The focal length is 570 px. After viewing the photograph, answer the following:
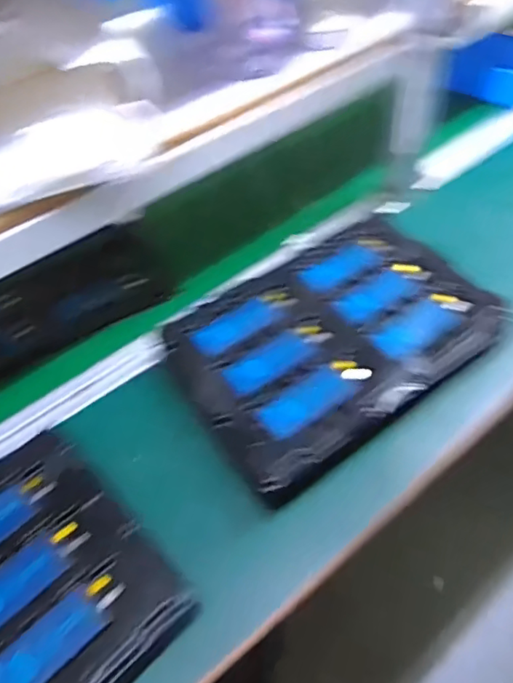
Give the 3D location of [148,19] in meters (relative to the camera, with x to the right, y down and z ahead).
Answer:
(-0.132, -0.396, 0.681)

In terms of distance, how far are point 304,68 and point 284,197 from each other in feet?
1.07

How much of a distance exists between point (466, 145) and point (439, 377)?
462 millimetres

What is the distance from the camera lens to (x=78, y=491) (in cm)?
54.6

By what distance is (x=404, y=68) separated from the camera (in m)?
0.66

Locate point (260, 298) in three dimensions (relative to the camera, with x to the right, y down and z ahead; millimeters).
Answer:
(5, -50, 652)

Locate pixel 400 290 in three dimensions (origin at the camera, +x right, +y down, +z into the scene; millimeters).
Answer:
(165, -59, 643)

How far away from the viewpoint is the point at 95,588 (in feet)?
1.61

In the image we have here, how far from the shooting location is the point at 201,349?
611 mm

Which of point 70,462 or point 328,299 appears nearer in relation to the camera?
point 70,462

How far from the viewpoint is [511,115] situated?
0.90m

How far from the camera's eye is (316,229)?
2.481 feet

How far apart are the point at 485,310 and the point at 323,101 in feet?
1.02

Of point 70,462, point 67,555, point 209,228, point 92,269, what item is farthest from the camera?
point 209,228

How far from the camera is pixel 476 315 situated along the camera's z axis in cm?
60.4

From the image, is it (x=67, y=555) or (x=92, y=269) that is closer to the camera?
(x=67, y=555)

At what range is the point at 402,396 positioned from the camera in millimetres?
564

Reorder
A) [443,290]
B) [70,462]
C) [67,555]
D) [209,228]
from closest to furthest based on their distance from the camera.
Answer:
1. [67,555]
2. [70,462]
3. [443,290]
4. [209,228]

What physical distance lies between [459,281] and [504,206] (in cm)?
22.6

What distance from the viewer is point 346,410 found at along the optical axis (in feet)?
1.84

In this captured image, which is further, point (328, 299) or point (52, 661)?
point (328, 299)

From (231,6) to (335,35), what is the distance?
0.538 feet

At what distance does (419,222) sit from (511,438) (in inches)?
23.57
